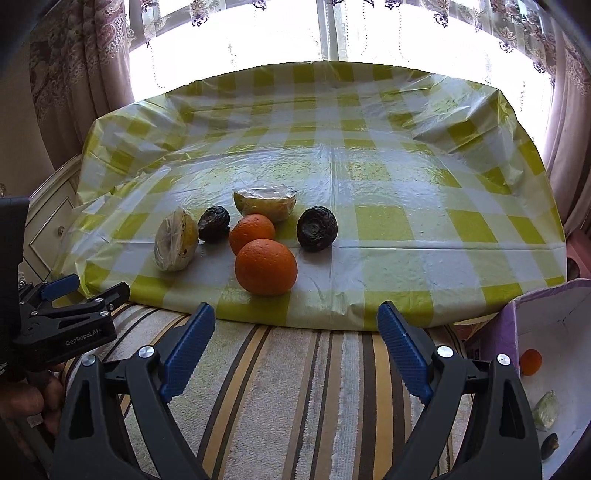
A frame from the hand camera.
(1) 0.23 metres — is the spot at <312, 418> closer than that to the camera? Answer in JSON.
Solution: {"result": true}
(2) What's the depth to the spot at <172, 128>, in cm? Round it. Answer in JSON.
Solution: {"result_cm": 50}
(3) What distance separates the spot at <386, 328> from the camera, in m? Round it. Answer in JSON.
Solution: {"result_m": 0.10}
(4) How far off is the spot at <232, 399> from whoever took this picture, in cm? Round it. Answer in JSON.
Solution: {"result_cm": 10}
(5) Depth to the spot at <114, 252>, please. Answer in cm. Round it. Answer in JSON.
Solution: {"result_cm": 23}
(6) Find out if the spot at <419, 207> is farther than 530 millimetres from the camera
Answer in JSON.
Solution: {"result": false}
